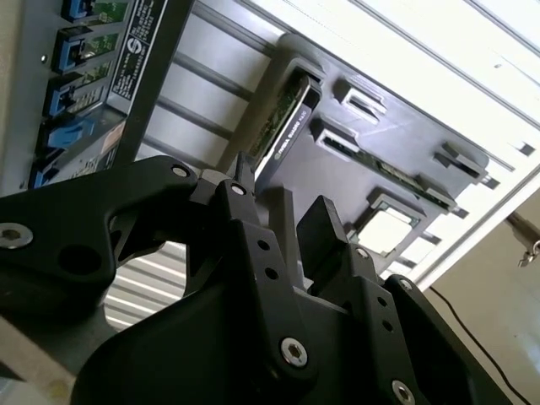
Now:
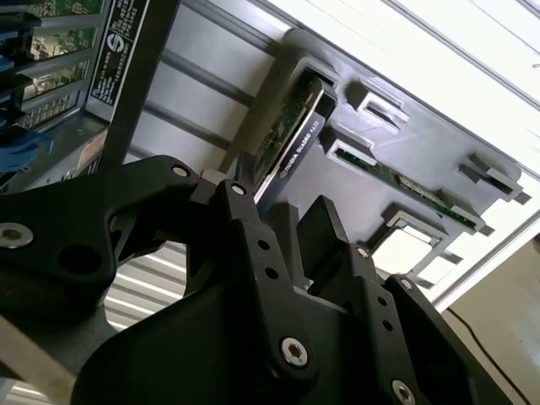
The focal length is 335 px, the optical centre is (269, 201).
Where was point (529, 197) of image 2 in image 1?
[498, 183]
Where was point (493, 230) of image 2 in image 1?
[467, 213]
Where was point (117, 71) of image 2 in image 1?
[135, 70]
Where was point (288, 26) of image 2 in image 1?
[282, 31]
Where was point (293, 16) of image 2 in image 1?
[286, 23]
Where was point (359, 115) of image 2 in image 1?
[344, 108]
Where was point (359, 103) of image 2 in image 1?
[343, 97]
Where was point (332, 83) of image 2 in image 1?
[318, 80]
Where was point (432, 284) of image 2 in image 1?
[415, 264]
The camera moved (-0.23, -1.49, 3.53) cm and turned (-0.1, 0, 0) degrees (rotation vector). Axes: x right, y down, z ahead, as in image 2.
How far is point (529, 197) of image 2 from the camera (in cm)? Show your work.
Match in image 1: (498, 183)
Lens distortion: small
With the camera's turn undone = (498, 183) rotated by (0.1, 0, 0) degrees = (498, 182)
Shift in x = 498 − 529 = -31 px
Pixels from centre = 498 − 269 = 229 px
Depth = (focal length × move right − pixels from centre × move ahead) / shift = (335 × (-0.23) − 229 × 3.53) / (-31) = (-77.05 − 808.37) / (-31) = -885.42 / (-31) = 28.6 cm
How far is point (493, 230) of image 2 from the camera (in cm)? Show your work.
Match in image 1: (467, 213)
Lens distortion: small
With the camera's turn undone = (467, 213) rotated by (0.1, 0, 0) degrees = (467, 212)
Shift in x = 467 − 493 = -26 px
Pixels from centre = 467 − 269 = 198 px
Depth = (focal length × move right − pixels from centre × move ahead) / shift = (335 × (-0.23) − 198 × 3.53) / (-26) = (-77.05 − 698.94) / (-26) = -775.99 / (-26) = 29.8 cm
